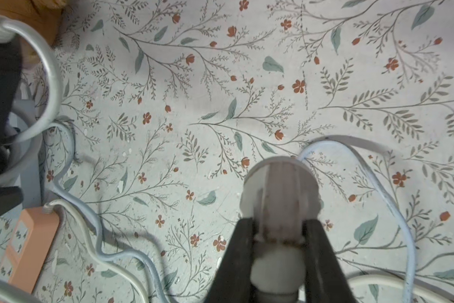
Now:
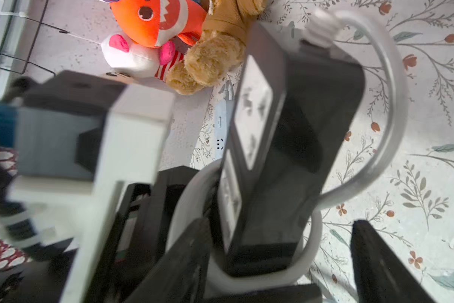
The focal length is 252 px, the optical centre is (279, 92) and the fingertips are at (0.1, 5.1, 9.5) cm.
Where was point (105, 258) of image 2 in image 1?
out of view
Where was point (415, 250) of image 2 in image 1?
[189, 188]
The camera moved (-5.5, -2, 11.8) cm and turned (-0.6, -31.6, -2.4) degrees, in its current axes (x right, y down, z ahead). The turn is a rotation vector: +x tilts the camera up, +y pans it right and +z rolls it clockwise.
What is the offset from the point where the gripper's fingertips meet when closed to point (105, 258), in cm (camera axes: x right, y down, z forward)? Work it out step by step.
Same point in image 1: out of view, so can't triangulate
Estimated depth: about 9.7 cm
Right of the camera: about -6.7 cm
Down from the camera: about 6.0 cm
Offset = (right, down, depth) - fingertips = (-6.7, 6.0, 9.7) - (0.1, 5.1, 9.5) = (-6.8, 0.9, 0.2) cm
Would the fingertips close on that exact spot? no
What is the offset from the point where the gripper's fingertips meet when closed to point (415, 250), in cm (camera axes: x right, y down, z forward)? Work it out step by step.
Same point in image 1: (189, 188)
Lens distortion: small
Corrected for the turn = (189, 188) rotated by (0.6, 31.6, 2.4) degrees = (329, 180)
Parallax in x = 329 - 415 = -86 px
Pixels from centre = 329 - 279 = 50 px
Depth = (focal length * move right - pixels from centre * move ahead) / parallax = (252 * (-5.5) - 50 * 11.8) / (-86) = (-1386 - 590) / (-86) = -1976 / (-86) = 23.0 cm
Right of the camera: about 12.4 cm
Down from the camera: about 13.5 cm
Offset = (right, down, depth) - fingertips = (12.4, 13.5, 23.0) - (0.1, 5.1, 9.5) = (12.3, 8.4, 13.5) cm
Would the fingertips close on that exact spot? no
